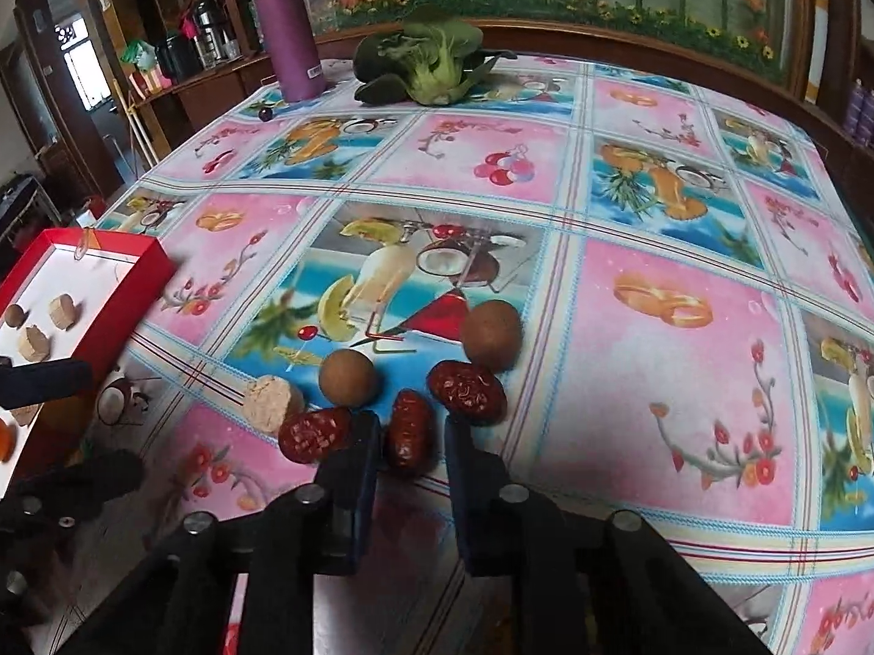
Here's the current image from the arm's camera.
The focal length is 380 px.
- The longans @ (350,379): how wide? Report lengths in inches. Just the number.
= 0.9
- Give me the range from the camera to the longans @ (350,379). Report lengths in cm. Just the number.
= 12.7
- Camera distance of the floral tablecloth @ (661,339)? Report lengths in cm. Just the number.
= 13.7
